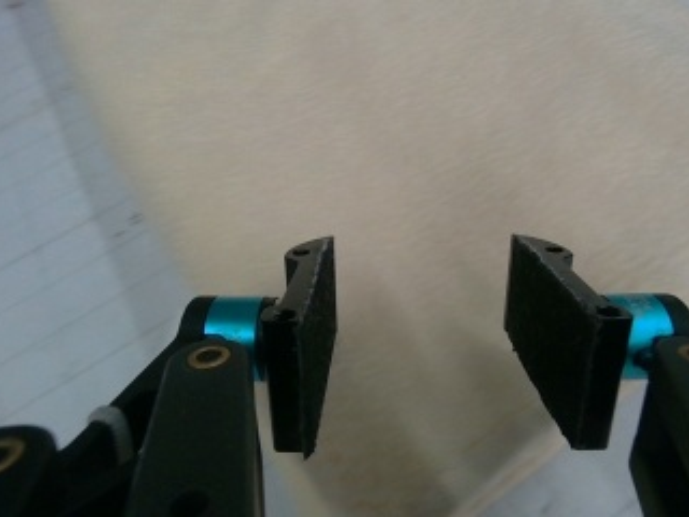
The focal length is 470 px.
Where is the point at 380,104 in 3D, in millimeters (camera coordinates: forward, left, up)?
(186, -14, 62)

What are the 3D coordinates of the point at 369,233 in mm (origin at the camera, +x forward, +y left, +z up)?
(159, -9, 8)

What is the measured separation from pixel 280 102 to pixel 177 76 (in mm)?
56

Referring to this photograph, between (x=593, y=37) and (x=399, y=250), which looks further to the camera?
(x=593, y=37)

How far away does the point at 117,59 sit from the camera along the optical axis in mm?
231

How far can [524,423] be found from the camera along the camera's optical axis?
123mm

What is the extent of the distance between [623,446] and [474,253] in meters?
0.07

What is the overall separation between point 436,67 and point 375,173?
0.191ft

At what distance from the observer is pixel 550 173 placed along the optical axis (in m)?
0.16

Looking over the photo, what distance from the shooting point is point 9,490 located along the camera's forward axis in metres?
0.05

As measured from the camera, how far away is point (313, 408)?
80 mm

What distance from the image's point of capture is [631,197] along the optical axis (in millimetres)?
148

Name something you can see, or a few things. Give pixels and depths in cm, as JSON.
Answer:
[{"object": "fabric", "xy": [436, 141], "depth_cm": 17.3}]

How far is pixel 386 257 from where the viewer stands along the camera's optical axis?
6.06 inches

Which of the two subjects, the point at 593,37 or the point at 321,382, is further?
the point at 593,37

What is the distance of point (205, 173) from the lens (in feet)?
0.61

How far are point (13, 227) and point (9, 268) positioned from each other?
19 mm

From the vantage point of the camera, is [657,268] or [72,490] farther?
[657,268]
